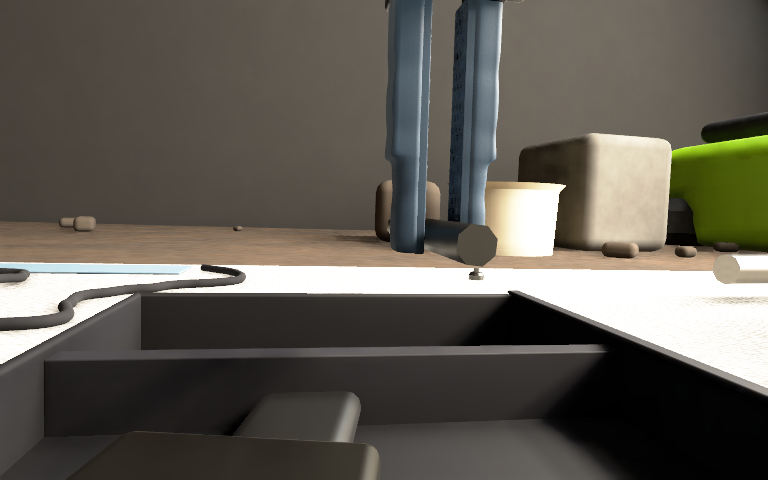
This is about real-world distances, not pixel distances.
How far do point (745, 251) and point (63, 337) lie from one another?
2.490m

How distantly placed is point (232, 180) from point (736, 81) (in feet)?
10.548

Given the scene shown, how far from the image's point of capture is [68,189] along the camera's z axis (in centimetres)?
271.9

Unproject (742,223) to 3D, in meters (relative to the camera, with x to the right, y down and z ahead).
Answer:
(1.448, -0.067, 2.075)

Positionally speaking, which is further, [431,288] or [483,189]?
[431,288]

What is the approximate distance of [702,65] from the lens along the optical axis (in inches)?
128.28

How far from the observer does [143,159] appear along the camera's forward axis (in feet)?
9.081

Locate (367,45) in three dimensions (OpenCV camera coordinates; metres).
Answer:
(-0.094, -1.104, 2.917)

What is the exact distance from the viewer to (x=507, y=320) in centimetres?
42.2

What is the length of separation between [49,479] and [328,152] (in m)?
2.791

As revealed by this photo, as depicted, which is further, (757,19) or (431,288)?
(757,19)

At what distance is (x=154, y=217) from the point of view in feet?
9.174

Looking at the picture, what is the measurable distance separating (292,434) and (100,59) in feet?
10.059

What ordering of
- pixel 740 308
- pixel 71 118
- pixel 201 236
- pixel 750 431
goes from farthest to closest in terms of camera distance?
1. pixel 71 118
2. pixel 201 236
3. pixel 740 308
4. pixel 750 431

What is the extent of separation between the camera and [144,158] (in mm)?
2768

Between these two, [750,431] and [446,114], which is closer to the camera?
[750,431]

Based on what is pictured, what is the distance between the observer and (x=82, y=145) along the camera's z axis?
2715 millimetres

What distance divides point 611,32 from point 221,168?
247.1cm

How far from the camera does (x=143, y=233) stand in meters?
2.056

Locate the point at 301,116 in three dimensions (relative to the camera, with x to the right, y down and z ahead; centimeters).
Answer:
(-46.3, -69.3, 288.5)

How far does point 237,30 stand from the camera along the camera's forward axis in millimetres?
2801

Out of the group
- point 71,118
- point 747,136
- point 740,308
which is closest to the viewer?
point 740,308

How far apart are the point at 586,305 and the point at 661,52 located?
319.4 cm
